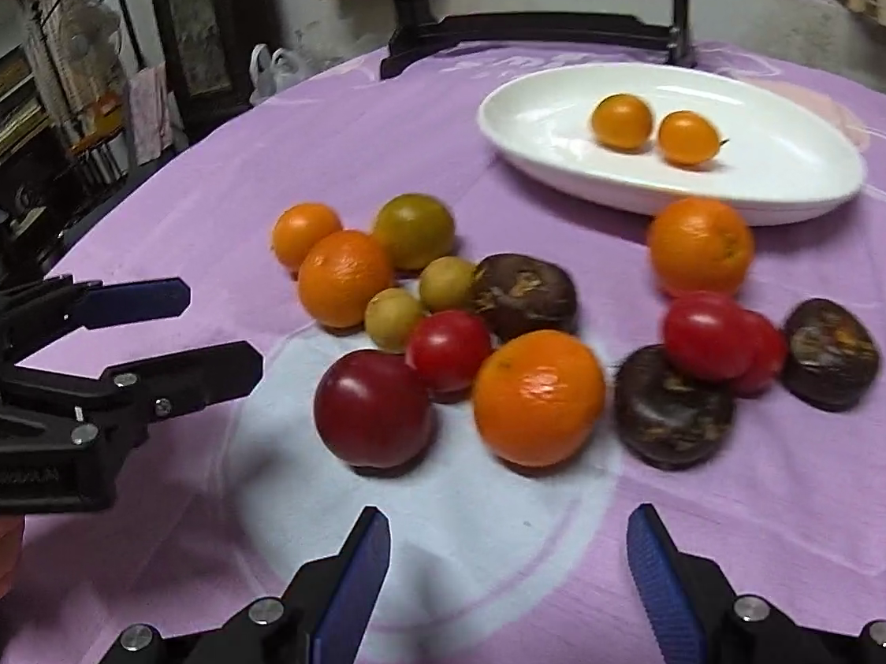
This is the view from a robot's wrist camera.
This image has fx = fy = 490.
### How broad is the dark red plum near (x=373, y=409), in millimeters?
Just about 41 mm.

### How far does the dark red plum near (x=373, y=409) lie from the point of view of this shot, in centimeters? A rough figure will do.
14 cm.

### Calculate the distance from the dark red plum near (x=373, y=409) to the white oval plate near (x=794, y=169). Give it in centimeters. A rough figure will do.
That's roughly 30 cm.

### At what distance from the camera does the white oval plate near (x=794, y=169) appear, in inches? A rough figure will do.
I'd say 10 in.

